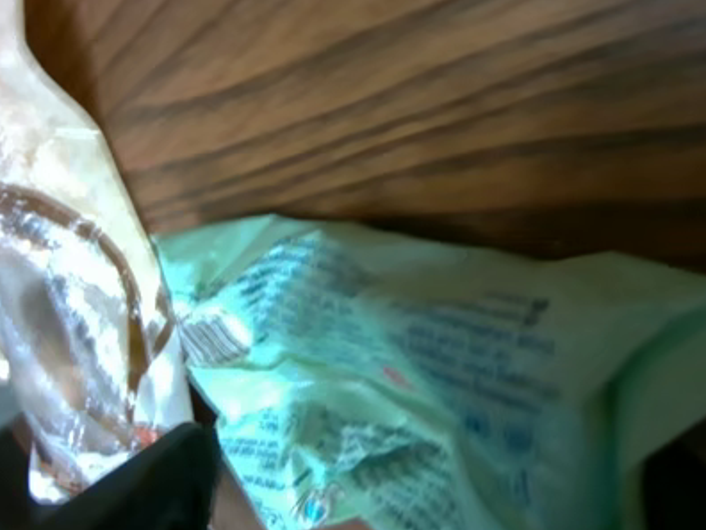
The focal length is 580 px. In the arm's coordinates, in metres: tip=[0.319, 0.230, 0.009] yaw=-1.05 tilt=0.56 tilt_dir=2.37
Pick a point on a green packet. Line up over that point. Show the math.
Green packet: at (450, 386)
Going straight down, the gripper lands at: (434, 456)
Error right in the picture: about 0.003 m
Error up in the picture: about 0.020 m
Picture right, in the arm's axes = (cos(yaw), sin(yaw)) = (cos(-1.05), sin(-1.05)) = (0.498, -0.867)
Picture up, in the arm's axes = (-sin(yaw), cos(yaw)) = (0.867, 0.498)
Move = error right * picture right + error up * picture up = 0.003 * (0.498, -0.867) + 0.020 * (0.867, 0.498) = (0.019, 0.007) m
Target = tip + move = (0.319, 0.230) + (0.019, 0.007) = (0.338, 0.237) m
Length of the move = sqrt(0.019^2 + 0.007^2) = 0.02025 m
Lined up to begin with (within 0.02 m)? 0.02025 >= 0.02, so no
